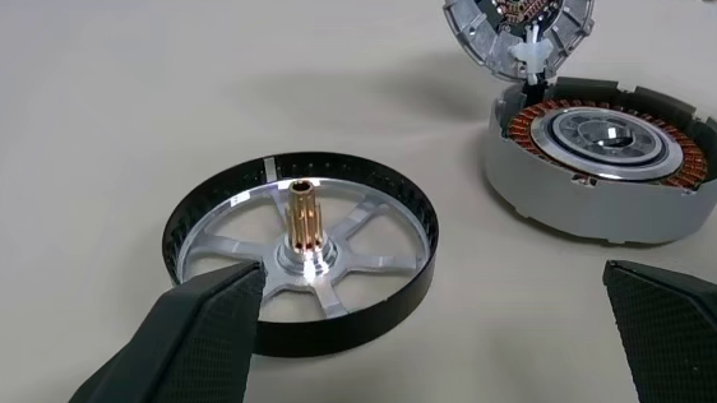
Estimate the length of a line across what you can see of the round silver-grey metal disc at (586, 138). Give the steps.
Actual size ≈ 5.8 cm
Opposite edges: (531, 125), (682, 162)
Apparent size = √((682 - 531)² + (162 - 125)²) = 155 px
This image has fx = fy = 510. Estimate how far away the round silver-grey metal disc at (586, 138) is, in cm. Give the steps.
Distance = focal length × actual size / apparent size = 510 × 5.8 / 155 = 19.1 cm
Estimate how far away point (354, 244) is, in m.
0.177
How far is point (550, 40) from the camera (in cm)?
22.6
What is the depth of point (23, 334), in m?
0.144
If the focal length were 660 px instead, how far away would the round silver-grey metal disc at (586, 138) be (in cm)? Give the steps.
Distance = focal length × actual size / apparent size = 660 × 5.8 / 155 = 24.7 cm
